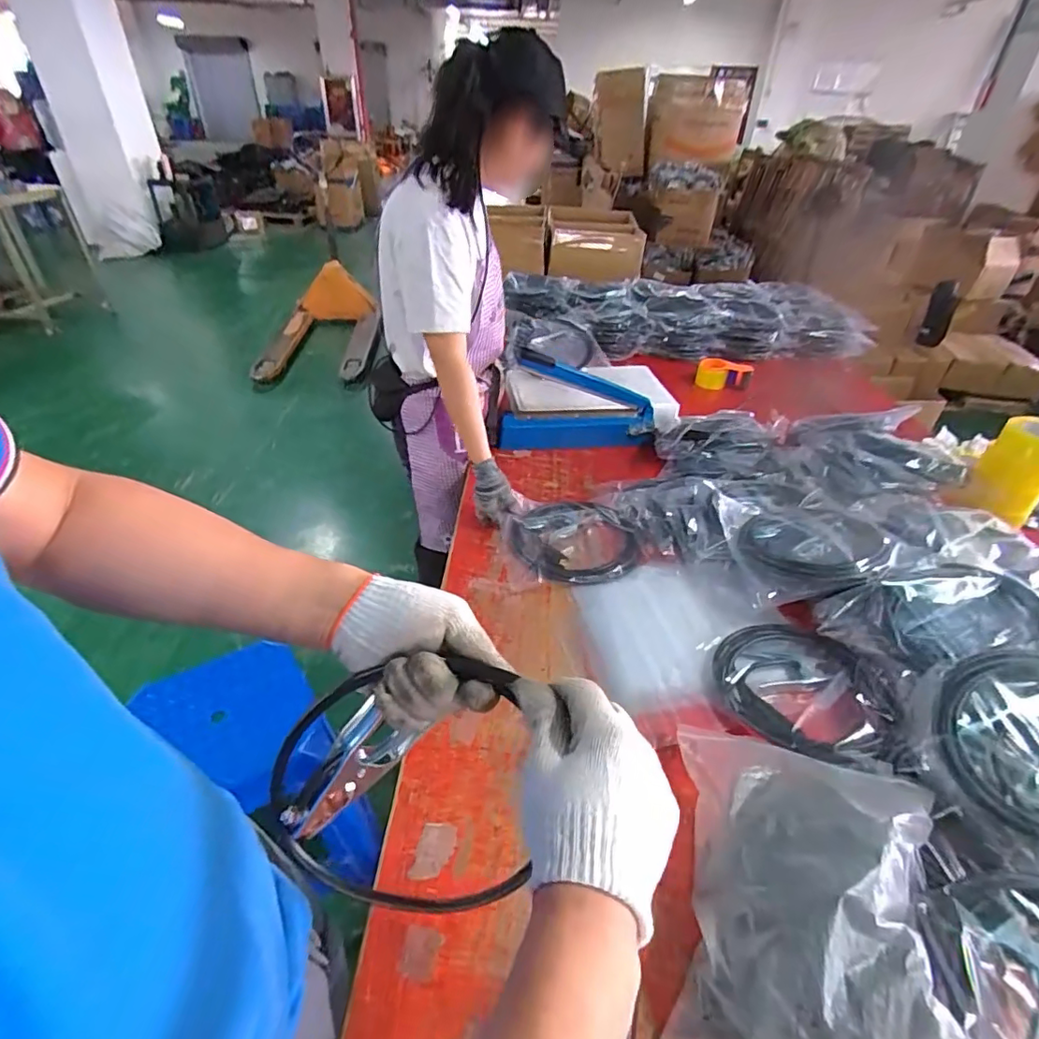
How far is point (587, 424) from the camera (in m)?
1.284
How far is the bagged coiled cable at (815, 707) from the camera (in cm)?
78.0
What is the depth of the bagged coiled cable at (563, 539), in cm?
105.7
